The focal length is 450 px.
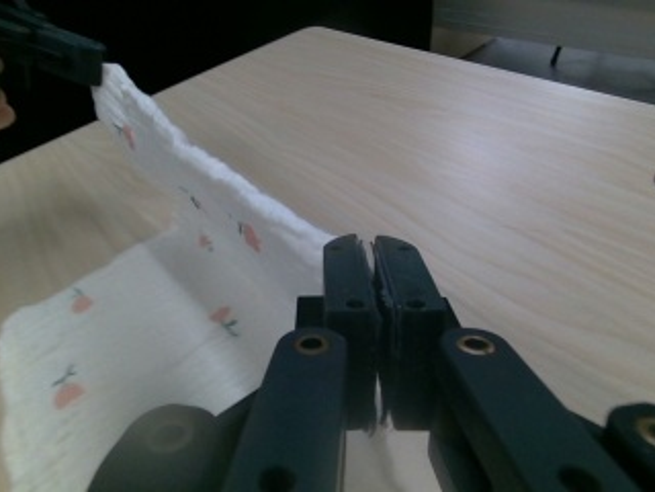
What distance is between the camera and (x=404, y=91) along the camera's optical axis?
464mm

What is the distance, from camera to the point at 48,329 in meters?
0.30

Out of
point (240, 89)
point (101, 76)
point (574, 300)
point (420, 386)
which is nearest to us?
point (420, 386)

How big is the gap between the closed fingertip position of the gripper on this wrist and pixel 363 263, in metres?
0.02

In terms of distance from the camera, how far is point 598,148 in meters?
0.34

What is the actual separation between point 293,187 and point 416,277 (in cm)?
29.5

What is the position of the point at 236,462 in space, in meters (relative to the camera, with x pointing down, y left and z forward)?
(0.023, 0.010, 0.047)

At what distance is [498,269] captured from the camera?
0.881ft

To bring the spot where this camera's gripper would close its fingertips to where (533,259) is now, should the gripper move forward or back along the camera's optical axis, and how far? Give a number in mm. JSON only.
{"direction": "forward", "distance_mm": 158}

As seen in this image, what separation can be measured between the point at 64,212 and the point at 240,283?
23.0 centimetres

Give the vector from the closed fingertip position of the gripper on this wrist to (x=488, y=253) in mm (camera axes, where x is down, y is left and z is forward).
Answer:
(-2, -93, 168)

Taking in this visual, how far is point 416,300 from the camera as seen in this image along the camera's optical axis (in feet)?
0.26

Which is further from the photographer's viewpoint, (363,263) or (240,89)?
(240,89)

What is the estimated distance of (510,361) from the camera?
0.212 feet

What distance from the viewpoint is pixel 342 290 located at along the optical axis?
0.08 m

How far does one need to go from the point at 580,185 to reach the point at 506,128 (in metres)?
0.09

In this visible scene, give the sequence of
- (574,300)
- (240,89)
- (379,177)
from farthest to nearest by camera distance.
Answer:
(240,89)
(379,177)
(574,300)

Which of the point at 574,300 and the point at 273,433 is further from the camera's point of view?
the point at 574,300

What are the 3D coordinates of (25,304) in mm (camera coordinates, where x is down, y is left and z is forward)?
(43, 225, 328)

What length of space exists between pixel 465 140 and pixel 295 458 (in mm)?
367

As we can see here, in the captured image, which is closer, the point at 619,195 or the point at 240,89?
the point at 619,195

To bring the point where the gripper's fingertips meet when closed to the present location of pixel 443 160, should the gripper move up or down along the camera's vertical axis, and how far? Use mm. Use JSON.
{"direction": "up", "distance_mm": 75}

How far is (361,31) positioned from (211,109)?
0.85 m

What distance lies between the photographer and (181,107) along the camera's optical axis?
1.782ft

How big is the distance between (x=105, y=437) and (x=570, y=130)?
1.281 feet

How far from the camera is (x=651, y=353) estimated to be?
21.4 cm

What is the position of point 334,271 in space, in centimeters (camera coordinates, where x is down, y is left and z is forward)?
(0.5, -0.1, 9.0)
